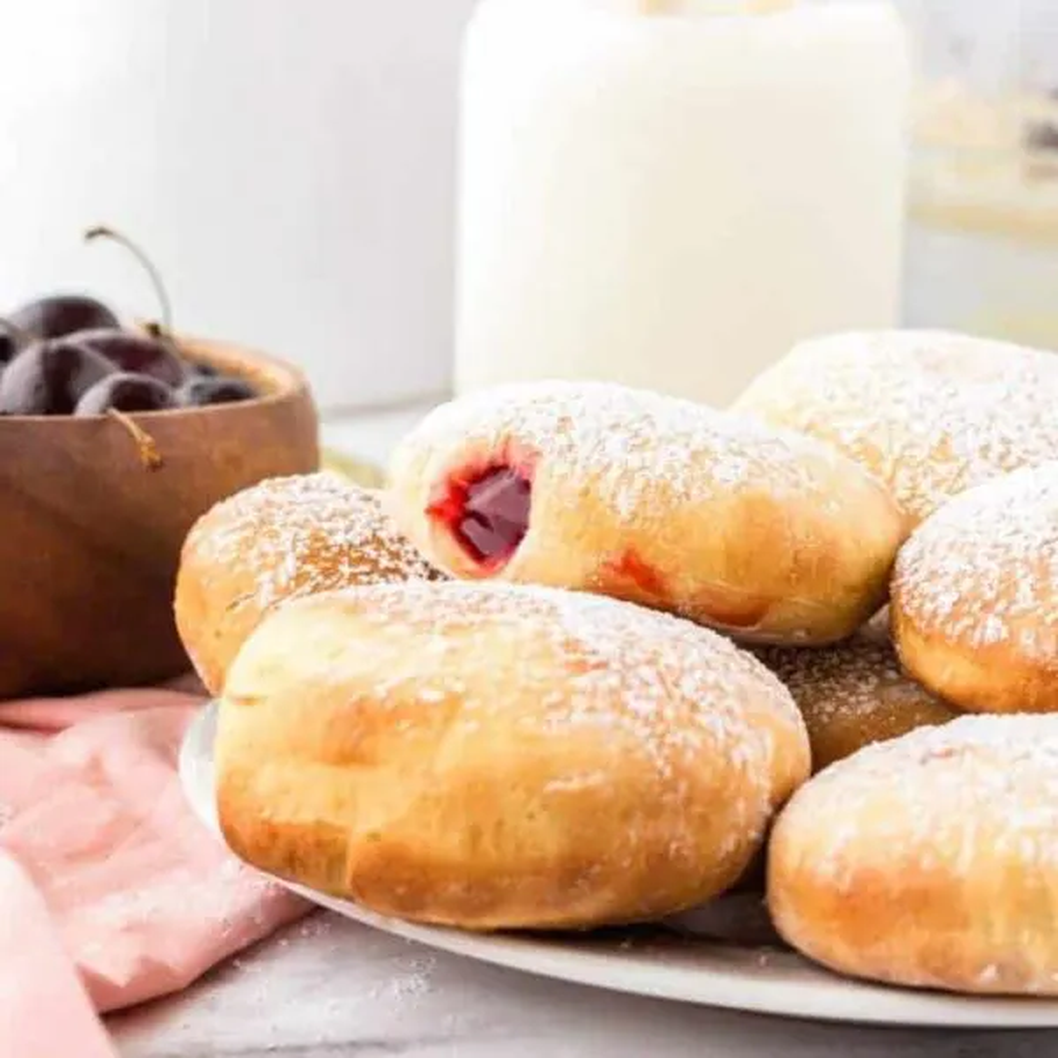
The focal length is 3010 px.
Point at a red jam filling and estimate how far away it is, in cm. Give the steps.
Position in the image: (487, 514)
Edges: (468, 554), (510, 466)
Apparent span = √((510 - 468)² + (554 - 466)²) = 98 px
Actual span ≈ 1.6 cm
Depth = focal length · actual span / apparent span = 3010 · 1.6 / 98 = 49.1 cm
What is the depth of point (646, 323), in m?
0.712
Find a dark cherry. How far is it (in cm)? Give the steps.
Position in the image: (136, 353)
Edges: (76, 334), (186, 372)
Apparent span = √((186 - 76)² + (372 - 334)²) = 116 px
Actual span ≈ 2.3 cm
Depth = focal length · actual span / apparent span = 3010 · 2.3 / 116 = 59.7 cm
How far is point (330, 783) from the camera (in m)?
0.432
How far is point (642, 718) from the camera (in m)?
0.430
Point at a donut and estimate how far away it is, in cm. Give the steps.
Position in the image: (503, 757)
Edges: (217, 741), (804, 773)
Apparent span = √((804 - 217)² + (773 - 741)²) = 588 px
Actual span ≈ 8.4 cm
Depth = focal length · actual span / apparent span = 3010 · 8.4 / 588 = 43.0 cm
